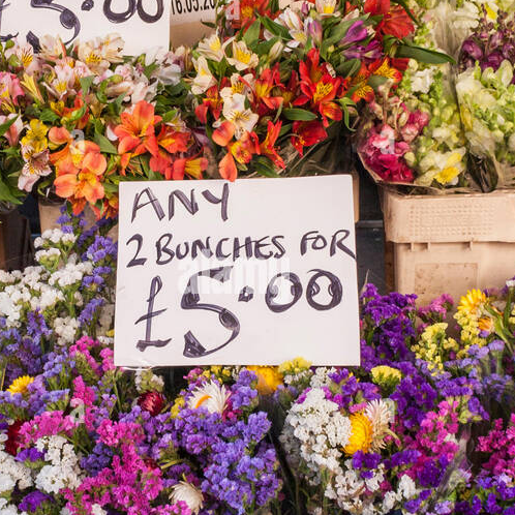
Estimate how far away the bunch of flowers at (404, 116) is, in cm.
151.5
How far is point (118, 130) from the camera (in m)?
1.48
